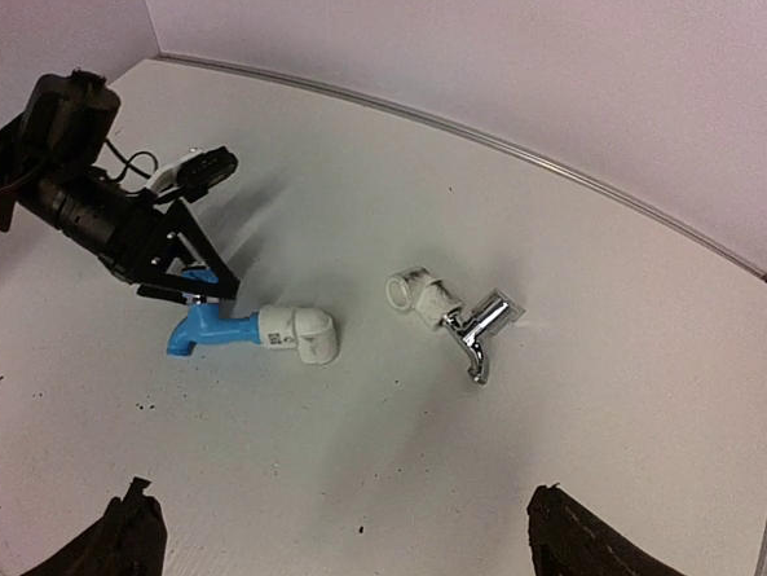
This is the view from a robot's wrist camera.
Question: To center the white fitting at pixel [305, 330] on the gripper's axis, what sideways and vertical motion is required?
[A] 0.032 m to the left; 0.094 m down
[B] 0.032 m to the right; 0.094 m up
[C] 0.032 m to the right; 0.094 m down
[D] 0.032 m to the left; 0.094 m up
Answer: A

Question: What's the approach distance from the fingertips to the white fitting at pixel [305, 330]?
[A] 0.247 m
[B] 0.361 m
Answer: A

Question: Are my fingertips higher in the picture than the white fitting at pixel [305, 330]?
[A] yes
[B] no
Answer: B

